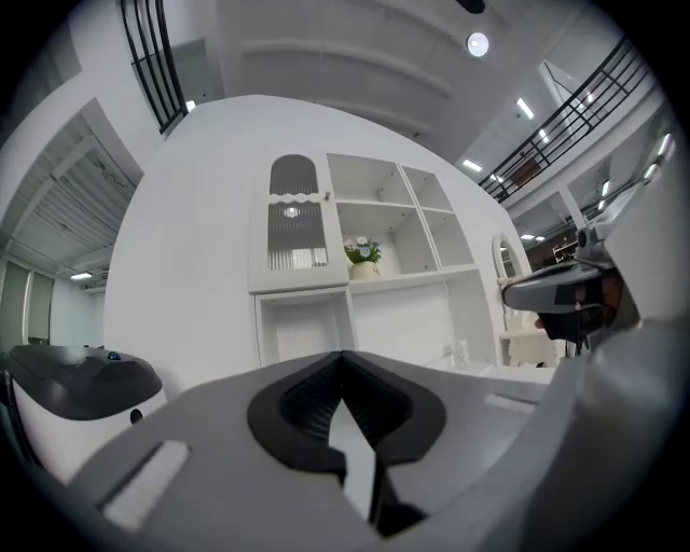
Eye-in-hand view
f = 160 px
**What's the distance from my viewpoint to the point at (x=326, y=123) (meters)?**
It's about 1.170 m away.

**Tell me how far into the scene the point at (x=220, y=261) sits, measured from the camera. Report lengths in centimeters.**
I'd estimate 64.6 cm.

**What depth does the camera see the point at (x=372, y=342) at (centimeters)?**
Looks like 70.2 cm.

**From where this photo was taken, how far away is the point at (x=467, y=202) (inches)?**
About 51.1 in from the camera.

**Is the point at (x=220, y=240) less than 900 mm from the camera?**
yep

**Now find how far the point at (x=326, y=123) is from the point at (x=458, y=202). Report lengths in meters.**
Best guess: 1.416 m.

